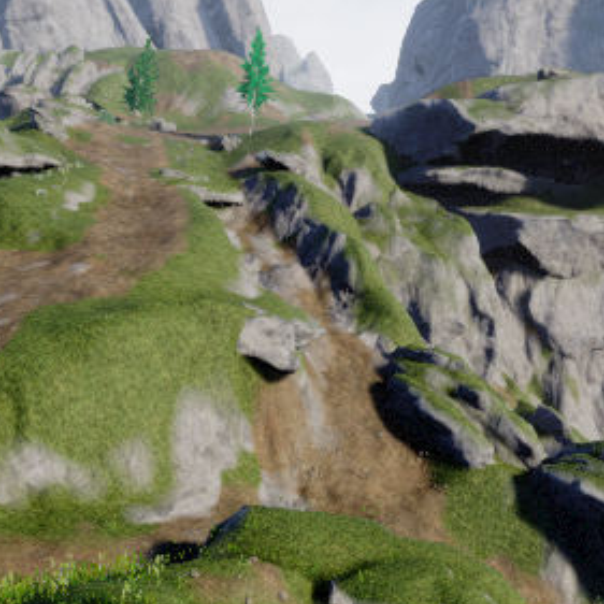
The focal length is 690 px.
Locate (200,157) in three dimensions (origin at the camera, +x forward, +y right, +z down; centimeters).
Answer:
(6474, -985, -1377)

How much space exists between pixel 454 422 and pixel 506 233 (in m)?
34.7

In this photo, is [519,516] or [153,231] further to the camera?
[153,231]

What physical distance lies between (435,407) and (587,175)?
44.8 m

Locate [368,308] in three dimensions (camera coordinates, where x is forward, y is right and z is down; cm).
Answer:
(4371, 399, 37)

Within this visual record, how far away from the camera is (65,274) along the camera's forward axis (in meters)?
35.3

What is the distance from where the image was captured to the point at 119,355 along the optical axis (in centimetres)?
2859

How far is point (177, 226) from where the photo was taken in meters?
42.9

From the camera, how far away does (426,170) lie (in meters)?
66.8

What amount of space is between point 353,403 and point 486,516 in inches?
336

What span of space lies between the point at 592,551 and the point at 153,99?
63506 mm

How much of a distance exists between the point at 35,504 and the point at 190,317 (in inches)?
413

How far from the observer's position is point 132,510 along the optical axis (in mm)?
25889

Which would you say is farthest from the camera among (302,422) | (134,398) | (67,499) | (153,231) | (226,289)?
(153,231)

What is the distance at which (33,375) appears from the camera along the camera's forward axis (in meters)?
26.7

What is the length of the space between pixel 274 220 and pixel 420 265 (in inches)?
497

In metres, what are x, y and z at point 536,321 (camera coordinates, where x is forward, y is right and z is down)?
(64.70, 20.99, 1.70)

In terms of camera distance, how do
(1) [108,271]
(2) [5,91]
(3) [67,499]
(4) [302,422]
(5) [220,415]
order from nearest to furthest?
(3) [67,499] → (5) [220,415] → (4) [302,422] → (1) [108,271] → (2) [5,91]

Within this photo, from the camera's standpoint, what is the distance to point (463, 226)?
2396 inches

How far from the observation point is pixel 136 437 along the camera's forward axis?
1095 inches

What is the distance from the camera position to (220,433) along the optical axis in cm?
3065

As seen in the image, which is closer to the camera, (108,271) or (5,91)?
(108,271)
